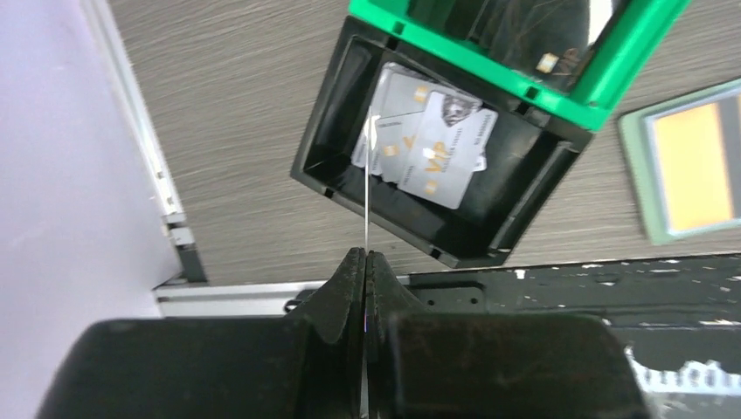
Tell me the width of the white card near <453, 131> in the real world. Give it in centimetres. 5.2 centimetres.
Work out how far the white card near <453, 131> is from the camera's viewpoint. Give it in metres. 0.299 metres.
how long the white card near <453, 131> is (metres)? 0.083 metres.
